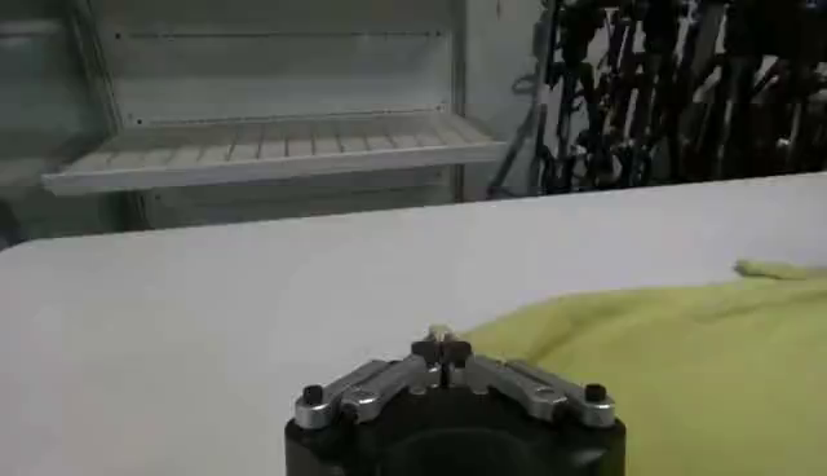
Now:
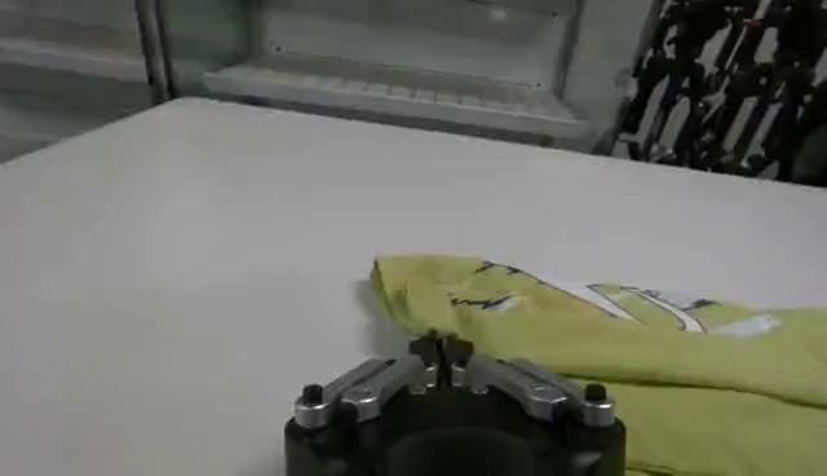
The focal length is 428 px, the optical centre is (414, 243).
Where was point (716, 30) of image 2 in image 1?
[595, 30]
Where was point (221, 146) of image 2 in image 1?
[88, 328]
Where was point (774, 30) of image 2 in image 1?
[640, 23]
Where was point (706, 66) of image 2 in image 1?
[593, 65]
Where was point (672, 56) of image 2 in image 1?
[560, 60]
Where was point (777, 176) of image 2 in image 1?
[669, 151]
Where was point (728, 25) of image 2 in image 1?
[605, 24]
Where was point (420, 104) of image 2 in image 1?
[326, 158]
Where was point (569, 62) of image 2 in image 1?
[462, 80]
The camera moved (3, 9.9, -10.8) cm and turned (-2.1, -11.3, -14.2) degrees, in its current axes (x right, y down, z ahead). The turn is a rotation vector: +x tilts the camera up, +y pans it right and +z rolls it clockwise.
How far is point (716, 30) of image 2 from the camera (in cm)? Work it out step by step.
Same point in image 1: (595, 30)
Lens distortion: small
Without the rotation = (595, 30) rotated by (2.1, 11.3, 14.2) degrees = (768, 51)
Parallax in x = 768 − 716 = 52 px
Pixels from centre = 768 − 414 = 354 px
Depth = (focal length × move right − pixels from centre × move ahead) / parallax = (428 × 3 − 354 × (-10.8)) / 52 = (1284 − (-3823.2)) / 52 = 5107.2 / 52 = 98.2 cm
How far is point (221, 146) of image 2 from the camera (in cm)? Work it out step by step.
Same point in image 1: (88, 328)
Lens distortion: small
Without the rotation = (88, 328) rotated by (2.1, 11.3, 14.2) degrees = (198, 240)
Parallax in y = 240 − 146 = 94 px
Pixels from centre = 240 − 243 = -3 px
Depth = (focal length × move down − pixels from centre × move ahead) / parallax = (428 × 9.9 − (-3) × (-10.8)) / 94 = (4237.2 − 32.4) / 94 = 4204.8 / 94 = 44.7 cm
